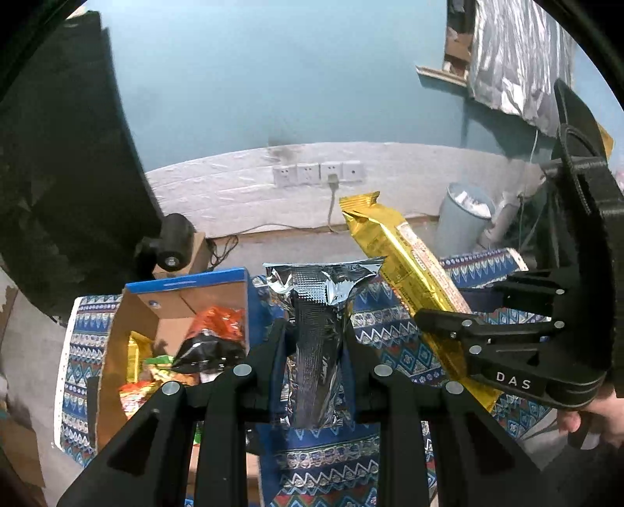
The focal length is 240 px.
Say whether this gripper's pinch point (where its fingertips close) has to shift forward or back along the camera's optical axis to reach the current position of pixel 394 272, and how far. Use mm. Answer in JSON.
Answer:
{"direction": "forward", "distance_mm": 51}

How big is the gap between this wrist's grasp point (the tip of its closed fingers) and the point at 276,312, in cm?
26.6

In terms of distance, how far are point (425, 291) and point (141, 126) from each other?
921 millimetres

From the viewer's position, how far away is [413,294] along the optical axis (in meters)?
0.172

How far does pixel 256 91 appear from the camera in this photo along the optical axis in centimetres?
58.3

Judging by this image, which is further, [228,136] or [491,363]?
[228,136]

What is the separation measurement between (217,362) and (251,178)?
0.723 metres

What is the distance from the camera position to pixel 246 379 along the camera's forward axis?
0.236ft

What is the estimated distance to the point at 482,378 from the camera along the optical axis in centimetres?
8.8

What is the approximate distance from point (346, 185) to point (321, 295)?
87.8 centimetres

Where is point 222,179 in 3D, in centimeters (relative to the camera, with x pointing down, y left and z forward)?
(-30.6, 32.6, 80.6)

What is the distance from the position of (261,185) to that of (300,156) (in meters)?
0.183

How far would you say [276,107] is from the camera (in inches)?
25.02

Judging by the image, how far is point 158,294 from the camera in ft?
1.097

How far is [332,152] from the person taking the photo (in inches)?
30.97

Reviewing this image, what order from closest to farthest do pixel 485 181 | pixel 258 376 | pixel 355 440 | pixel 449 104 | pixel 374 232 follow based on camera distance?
pixel 258 376 → pixel 374 232 → pixel 355 440 → pixel 449 104 → pixel 485 181

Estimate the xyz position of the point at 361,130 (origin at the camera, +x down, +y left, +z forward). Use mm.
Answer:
(-458, -178, 728)

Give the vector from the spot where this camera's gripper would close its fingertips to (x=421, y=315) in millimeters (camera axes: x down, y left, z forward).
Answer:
(5, -83, 33)

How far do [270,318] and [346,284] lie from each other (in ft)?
1.025

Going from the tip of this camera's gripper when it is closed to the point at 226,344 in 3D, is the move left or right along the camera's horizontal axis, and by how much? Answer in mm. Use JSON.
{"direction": "left", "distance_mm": 99}

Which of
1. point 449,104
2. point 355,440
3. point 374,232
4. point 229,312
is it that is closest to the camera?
point 374,232

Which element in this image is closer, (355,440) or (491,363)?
(491,363)

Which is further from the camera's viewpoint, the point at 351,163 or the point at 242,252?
the point at 242,252

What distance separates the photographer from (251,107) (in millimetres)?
621

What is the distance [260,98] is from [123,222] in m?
0.591

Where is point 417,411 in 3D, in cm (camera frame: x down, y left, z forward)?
(4.3, -3.1, 5.4)

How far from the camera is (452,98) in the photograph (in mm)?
612
